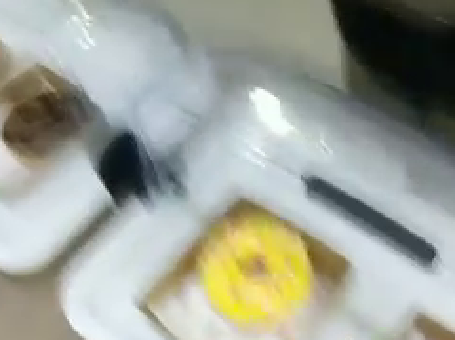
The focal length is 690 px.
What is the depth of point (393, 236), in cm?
38.4
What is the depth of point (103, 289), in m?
0.611
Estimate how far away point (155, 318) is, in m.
0.585
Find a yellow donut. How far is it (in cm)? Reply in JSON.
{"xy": [257, 272], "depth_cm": 57.7}
